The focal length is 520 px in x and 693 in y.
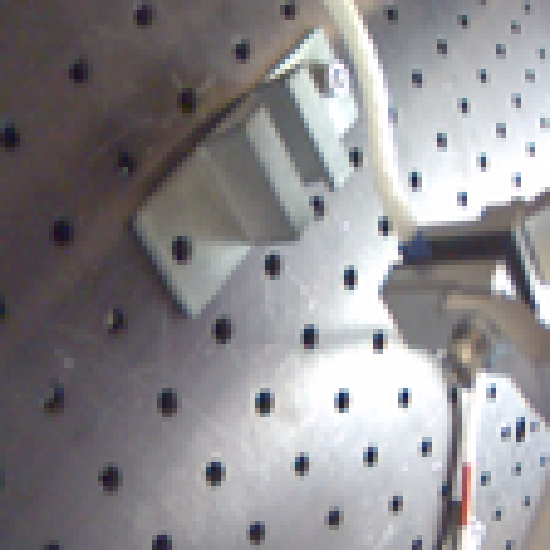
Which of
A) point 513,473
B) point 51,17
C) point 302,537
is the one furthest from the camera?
point 513,473

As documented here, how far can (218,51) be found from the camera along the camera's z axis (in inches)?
6.31

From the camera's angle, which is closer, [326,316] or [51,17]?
[51,17]

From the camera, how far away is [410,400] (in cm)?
21.3

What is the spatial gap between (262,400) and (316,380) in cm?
2.1

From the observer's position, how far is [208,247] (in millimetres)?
155

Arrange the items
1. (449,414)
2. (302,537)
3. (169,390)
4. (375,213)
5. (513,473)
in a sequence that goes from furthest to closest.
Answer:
(513,473), (449,414), (375,213), (302,537), (169,390)

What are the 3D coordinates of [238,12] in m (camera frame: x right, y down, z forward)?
(-0.013, -0.066, 0.164)

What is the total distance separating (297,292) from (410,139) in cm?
7.7

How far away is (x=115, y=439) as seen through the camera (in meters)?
0.14

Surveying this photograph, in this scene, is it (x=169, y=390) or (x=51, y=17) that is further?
(x=169, y=390)

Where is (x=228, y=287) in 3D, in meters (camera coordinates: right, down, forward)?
(-0.015, 0.003, 0.163)

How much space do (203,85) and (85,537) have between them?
10.9cm

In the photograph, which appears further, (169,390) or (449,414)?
(449,414)

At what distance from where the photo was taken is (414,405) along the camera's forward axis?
214 mm

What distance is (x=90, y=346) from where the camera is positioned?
0.453 ft

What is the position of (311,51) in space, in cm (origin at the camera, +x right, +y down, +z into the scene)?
(1.3, -6.0, 17.7)

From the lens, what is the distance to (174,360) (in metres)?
0.15

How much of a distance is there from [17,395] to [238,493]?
0.247ft

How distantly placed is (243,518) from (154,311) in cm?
6.1

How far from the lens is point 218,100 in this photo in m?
0.16

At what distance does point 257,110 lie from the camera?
13.6 cm

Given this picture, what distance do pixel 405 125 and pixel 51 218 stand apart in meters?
0.14
